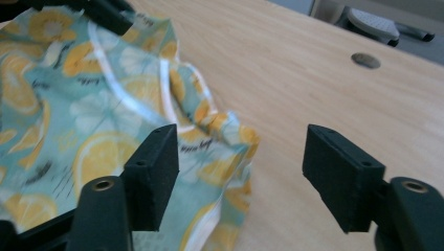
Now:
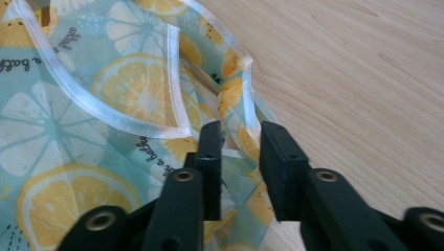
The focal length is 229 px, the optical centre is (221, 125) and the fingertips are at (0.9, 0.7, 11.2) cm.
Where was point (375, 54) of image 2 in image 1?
[307, 94]
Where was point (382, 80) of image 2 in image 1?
[313, 111]
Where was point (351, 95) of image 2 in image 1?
[292, 121]
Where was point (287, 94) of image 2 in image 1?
[246, 121]
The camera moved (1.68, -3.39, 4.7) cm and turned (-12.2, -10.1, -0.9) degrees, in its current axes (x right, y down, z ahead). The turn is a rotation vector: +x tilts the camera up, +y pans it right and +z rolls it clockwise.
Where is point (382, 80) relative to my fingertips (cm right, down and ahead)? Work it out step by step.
Match in image 1: (313, 111)
Lens distortion: small
Corrected for the turn = (313, 111) rotated by (12.2, 10.1, 0.9) degrees = (370, 59)
Parallax in y = 59 - 80 = -21 px
Pixels from centre = 59 - 125 = -66 px
Depth = (focal length * move down - pixels from centre * move ahead) / parallax = (229 * (-3.39) - (-66) * 4.7) / (-21) = (-776.31 - (-310.2)) / (-21) = -466.11 / (-21) = 22.2 cm
Right of the camera ≈ 15.8 cm
Down from the camera ≈ -4.5 cm
Offset = (right, down, depth) - fingertips = (15.8, -4.5, 22.2) - (0.9, 0.7, 11.2) = (14.9, -5.2, 11.0) cm
Between the fingers? no
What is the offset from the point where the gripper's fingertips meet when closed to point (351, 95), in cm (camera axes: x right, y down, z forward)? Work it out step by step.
Match in image 1: (292, 121)
Lens distortion: small
Corrected for the turn = (292, 121) rotated by (12.2, 10.1, 0.9) degrees = (343, 71)
Parallax in y = 71 - 95 = -24 px
Pixels from centre = 71 - 125 = -54 px
Depth = (focal length * move down - pixels from centre * move ahead) / parallax = (229 * (-3.39) - (-54) * 4.7) / (-24) = (-776.31 - (-253.8)) / (-24) = -522.51 / (-24) = 21.8 cm
Right of the camera = (x - centre x) * depth / focal length = (351 - 221) * 21.8 / 229 = 12.4 cm
Down from the camera = (y - centre y) * depth / focal length = (95 - 125) * 21.8 / 229 = -2.9 cm
Offset = (right, down, depth) - fingertips = (12.4, -2.9, 21.8) - (0.9, 0.7, 11.2) = (11.5, -3.6, 10.6) cm
Between the fingers? no
